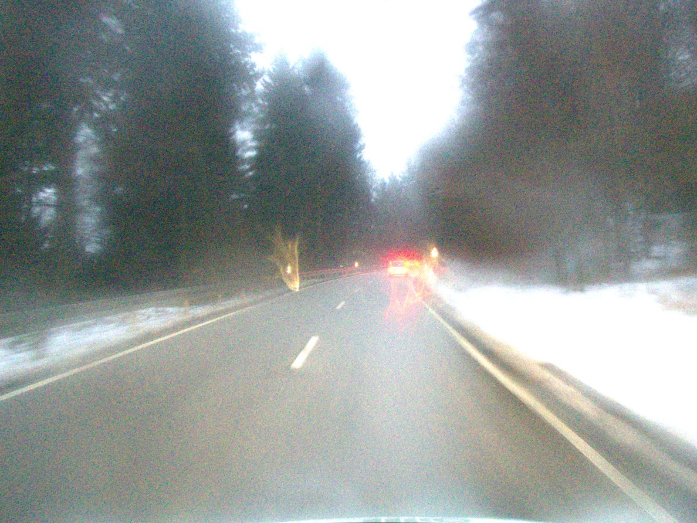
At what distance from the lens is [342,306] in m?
23.7

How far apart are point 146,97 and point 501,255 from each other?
65.8 ft

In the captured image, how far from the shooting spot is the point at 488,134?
34.0 meters

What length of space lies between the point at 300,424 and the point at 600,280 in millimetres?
18615

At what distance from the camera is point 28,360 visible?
11427mm

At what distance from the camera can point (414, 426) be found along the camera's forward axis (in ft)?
21.5

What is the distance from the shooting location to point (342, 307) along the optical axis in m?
23.5

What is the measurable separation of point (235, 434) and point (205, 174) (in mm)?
35124

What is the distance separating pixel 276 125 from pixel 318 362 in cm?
3047

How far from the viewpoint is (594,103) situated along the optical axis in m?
22.8

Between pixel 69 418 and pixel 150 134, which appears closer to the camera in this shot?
pixel 69 418

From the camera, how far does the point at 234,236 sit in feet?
143

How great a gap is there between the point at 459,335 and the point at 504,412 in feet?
24.9

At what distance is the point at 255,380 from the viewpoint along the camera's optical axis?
9.01 meters

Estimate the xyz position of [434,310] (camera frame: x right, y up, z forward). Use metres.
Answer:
(2.66, -1.47, 21.83)

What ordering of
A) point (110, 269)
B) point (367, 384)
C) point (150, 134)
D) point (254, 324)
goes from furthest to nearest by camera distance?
point (150, 134), point (110, 269), point (254, 324), point (367, 384)

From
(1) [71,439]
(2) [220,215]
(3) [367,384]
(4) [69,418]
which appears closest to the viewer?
(1) [71,439]

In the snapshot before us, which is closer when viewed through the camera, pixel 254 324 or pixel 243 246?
pixel 254 324

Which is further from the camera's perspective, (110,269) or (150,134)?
(150,134)

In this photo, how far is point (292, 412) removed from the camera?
7.15 metres

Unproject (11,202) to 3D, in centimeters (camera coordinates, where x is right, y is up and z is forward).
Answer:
(-891, 150, 1908)

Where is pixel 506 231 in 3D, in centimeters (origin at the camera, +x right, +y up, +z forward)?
(873, 159, 3852)

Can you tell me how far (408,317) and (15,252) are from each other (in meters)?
12.4
